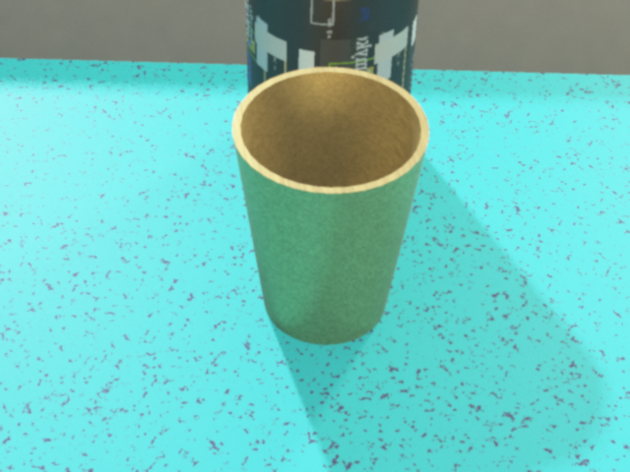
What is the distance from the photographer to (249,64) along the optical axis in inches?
23.23

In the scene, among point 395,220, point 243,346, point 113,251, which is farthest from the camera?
point 113,251

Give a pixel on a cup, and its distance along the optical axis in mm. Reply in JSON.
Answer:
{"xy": [324, 229], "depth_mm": 487}

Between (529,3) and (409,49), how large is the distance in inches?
9.93

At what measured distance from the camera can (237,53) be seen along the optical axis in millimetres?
838

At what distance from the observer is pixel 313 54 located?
1.819ft

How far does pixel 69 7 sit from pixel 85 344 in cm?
33.4

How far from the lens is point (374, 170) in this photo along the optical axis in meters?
0.54

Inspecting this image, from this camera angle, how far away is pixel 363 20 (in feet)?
1.78

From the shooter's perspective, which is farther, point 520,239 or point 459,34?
point 459,34

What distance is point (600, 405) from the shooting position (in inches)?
20.65

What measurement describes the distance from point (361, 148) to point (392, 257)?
1.90 inches

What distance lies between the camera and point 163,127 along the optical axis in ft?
2.10

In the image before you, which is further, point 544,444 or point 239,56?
point 239,56

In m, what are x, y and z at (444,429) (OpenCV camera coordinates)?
(0.049, 0.074, 0.515)

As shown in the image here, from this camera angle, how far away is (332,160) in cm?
54.7

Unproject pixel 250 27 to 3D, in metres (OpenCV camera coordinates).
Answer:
(-0.027, -0.089, 0.573)

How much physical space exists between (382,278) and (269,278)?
0.04m
